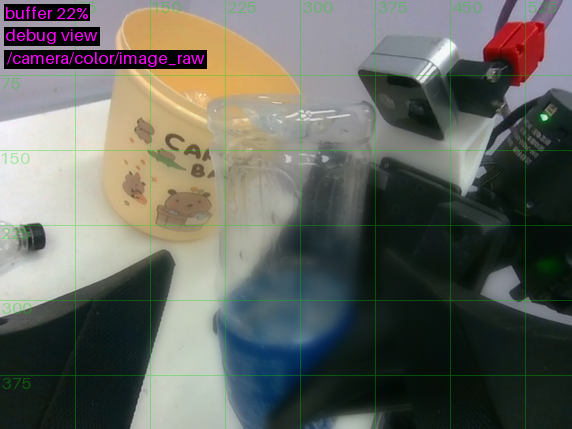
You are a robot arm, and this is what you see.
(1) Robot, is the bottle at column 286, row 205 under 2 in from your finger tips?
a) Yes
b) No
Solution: a)
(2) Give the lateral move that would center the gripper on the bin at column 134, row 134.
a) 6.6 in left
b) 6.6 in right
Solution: a)
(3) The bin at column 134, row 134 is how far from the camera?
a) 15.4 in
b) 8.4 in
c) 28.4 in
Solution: a)
